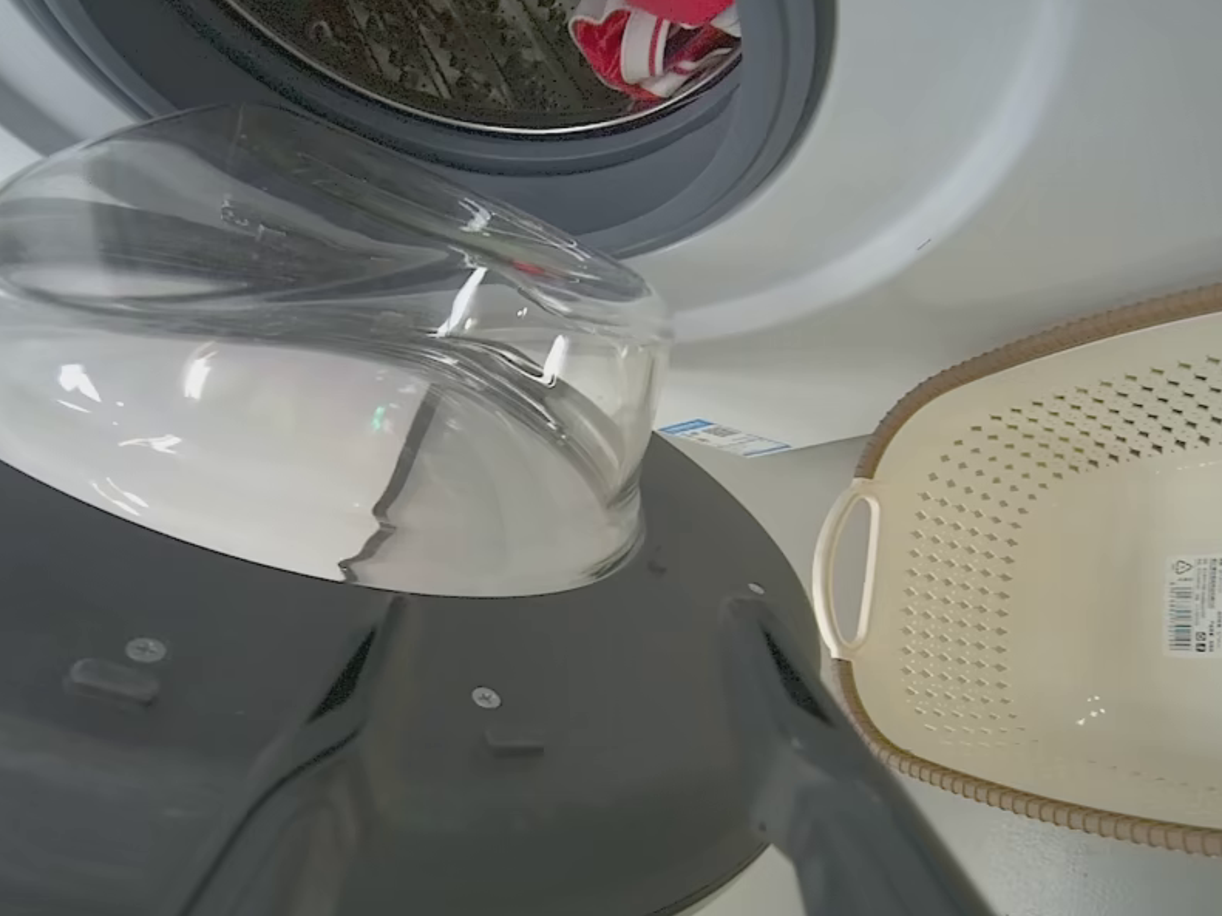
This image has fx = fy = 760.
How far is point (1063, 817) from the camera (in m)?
0.325
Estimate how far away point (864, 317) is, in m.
0.429
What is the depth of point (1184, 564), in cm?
41.7
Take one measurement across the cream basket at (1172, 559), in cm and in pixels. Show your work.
Real size: about 23.6 cm
Edge pixels: (1172, 295), (1172, 848)
Size in pixels = 848 - 295 = 553 px
